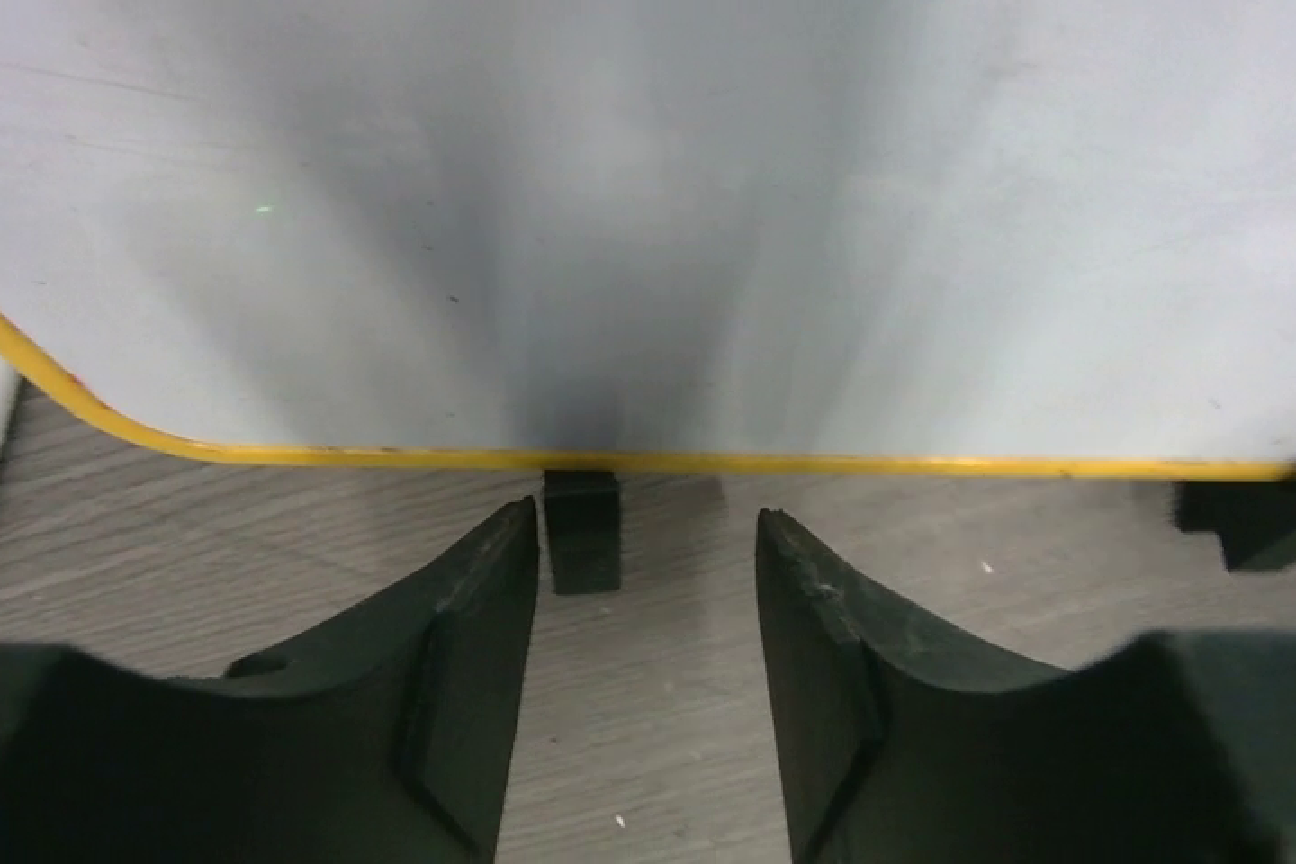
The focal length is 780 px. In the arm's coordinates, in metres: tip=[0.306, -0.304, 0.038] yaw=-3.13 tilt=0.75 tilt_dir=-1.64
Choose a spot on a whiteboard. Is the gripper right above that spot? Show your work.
Whiteboard: pixel (882, 229)
Going straight down, the gripper lands at: (638, 507)
Error right in the image ≈ 0.025 m
Error up in the image ≈ 0.049 m
Image right, in the arm's axes = (cos(yaw), sin(yaw)) = (cos(-3.13), sin(-3.13)) = (-1.000, -0.012)
Image up, in the arm's axes = (-sin(yaw), cos(yaw)) = (0.012, -1.000)
Move = error right × image right + error up × image up = 0.025 × (-1.000, -0.012) + 0.049 × (0.012, -1.000) = (-0.024, -0.049) m
Target = tip + move = (0.306, -0.304) + (-0.024, -0.049) = (0.282, -0.353) m
Length of the move = √((-0.024)² + (-0.049)²) = 0.055 m
Lined up (within 0.02 m)? 0.055 ≥ 0.02, so no
